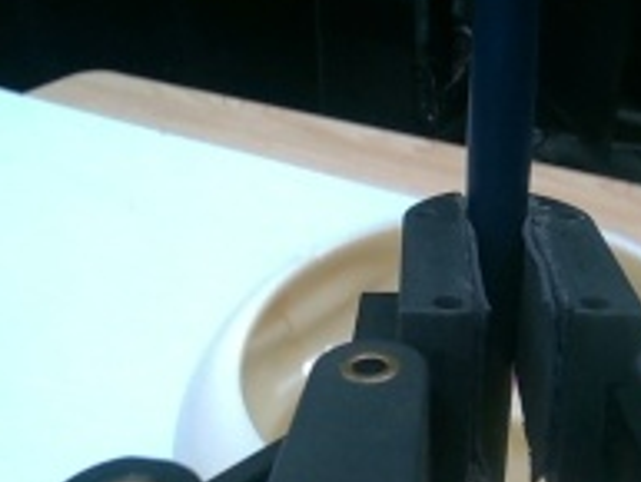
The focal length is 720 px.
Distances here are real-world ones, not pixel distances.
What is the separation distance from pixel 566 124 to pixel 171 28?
0.884 meters

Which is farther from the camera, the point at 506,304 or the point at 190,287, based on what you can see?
the point at 190,287

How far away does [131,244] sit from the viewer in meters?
0.355

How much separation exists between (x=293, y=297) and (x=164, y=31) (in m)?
1.504

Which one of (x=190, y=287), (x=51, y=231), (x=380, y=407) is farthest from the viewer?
(x=51, y=231)

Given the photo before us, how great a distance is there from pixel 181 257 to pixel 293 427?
11.06 inches

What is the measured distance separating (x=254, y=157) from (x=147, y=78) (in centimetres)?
121.2

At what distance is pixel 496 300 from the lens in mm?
97

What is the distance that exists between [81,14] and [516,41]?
1.473 meters

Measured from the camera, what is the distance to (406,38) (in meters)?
1.473

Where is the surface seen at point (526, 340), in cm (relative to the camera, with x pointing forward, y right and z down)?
(9.0, 2.6, 1.3)

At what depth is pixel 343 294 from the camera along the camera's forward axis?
0.146 meters

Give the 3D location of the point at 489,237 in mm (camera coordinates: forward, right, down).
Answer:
(95, 23, 0)

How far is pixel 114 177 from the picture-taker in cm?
41.6

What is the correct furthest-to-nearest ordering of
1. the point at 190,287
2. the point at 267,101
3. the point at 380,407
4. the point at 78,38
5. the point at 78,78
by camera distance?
the point at 267,101
the point at 78,38
the point at 78,78
the point at 190,287
the point at 380,407

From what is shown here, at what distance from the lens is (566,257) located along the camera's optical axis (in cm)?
8.5

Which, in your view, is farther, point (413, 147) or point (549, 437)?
point (413, 147)

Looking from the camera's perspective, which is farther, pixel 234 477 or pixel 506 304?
pixel 506 304

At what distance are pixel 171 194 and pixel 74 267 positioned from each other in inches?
2.75

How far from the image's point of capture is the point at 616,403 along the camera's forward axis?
0.237ft

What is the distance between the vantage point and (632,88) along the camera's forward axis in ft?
5.716

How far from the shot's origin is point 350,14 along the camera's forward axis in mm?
1435

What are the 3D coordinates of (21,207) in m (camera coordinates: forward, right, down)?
(0.396, -0.150, -0.017)
